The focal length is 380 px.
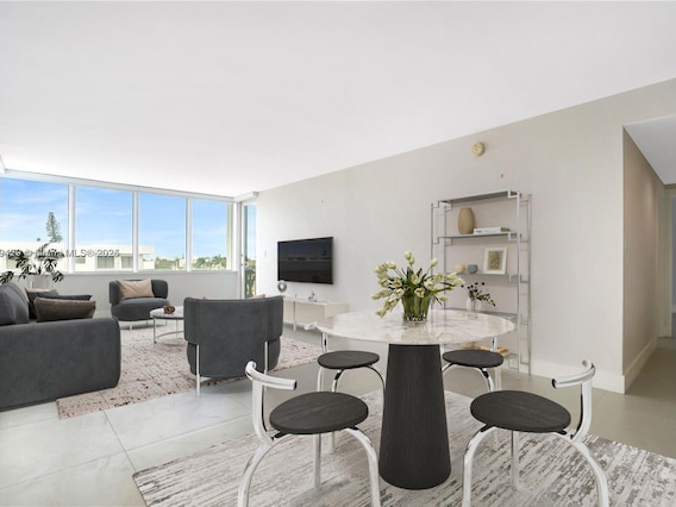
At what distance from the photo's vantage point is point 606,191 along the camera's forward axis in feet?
10.6

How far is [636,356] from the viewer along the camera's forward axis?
148 inches

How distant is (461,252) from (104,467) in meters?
3.69

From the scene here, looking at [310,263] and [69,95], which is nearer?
[69,95]

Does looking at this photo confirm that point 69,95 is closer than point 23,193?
Yes

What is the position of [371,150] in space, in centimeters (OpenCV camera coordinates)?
(45, -136, 495)

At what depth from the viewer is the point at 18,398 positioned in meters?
2.88

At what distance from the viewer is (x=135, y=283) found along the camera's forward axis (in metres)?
6.44

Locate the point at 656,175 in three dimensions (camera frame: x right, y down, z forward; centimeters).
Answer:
(414, -101, 478)

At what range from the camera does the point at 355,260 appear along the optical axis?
566 cm

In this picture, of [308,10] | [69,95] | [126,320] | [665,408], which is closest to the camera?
[308,10]

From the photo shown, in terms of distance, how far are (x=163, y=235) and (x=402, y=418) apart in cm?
742

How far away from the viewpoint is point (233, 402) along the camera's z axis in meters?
3.00

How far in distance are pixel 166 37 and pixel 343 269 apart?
3.95m

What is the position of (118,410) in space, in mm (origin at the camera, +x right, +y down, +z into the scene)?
(-1636, 1169, 2853)

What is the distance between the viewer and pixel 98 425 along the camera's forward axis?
8.48 ft

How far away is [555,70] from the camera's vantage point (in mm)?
2823

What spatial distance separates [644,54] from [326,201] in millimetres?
4350

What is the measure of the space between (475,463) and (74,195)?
777 cm

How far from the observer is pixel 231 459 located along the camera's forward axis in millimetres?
2122

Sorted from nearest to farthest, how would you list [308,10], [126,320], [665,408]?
[308,10], [665,408], [126,320]

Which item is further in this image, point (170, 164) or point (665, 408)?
point (170, 164)

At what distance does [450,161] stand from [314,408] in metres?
3.66
